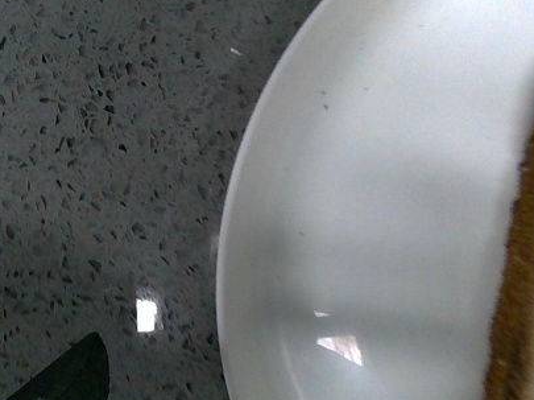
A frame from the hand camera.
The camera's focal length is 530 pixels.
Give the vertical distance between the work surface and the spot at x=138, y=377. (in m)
0.000
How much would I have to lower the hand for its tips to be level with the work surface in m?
0.028
